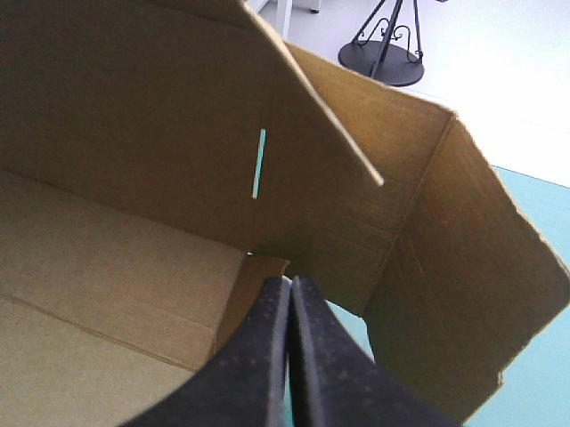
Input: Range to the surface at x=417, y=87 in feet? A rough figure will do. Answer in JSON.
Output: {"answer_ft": 8}
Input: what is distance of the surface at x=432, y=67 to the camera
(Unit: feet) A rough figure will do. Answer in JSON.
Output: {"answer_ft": 8}
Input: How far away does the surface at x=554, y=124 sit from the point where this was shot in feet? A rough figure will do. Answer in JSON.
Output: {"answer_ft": 7}
